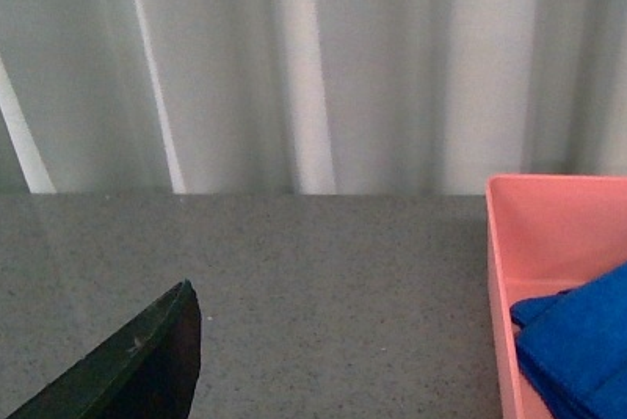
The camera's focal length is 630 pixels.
The distance separating the towel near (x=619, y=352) from the fingertips is 352 millimeters.
